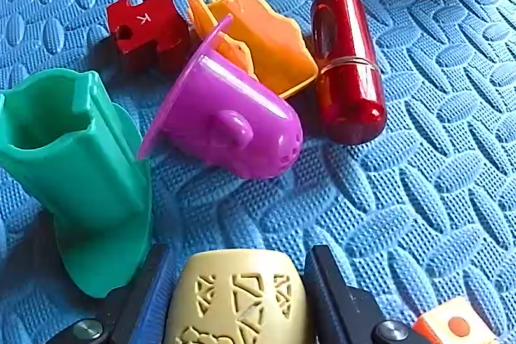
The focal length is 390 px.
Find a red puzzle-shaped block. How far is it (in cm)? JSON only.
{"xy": [146, 25], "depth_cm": 16.4}
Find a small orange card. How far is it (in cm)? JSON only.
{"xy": [454, 329], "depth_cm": 9.3}
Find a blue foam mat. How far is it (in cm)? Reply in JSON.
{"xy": [439, 153], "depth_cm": 14.9}
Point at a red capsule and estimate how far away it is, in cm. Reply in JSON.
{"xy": [346, 66], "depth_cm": 13.9}
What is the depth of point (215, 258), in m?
0.10
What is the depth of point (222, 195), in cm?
14.1
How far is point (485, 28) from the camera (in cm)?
18.8
